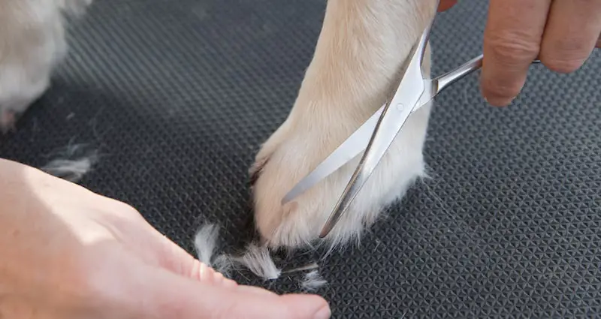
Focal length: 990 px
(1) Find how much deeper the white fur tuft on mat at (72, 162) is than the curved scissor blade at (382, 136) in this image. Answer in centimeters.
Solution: 6.2 cm.
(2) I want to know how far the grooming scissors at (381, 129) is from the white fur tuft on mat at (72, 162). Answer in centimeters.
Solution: 13.2 cm.
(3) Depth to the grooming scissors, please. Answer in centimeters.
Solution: 32.7 cm.
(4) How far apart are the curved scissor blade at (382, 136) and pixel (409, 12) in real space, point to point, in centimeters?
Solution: 4.9 cm.
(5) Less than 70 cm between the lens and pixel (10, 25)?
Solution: Yes.
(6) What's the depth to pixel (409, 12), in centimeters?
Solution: 34.6 cm.
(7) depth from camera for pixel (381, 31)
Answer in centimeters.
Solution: 34.5 cm.
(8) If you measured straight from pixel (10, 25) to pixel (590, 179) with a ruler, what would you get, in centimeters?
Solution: 23.0 cm.
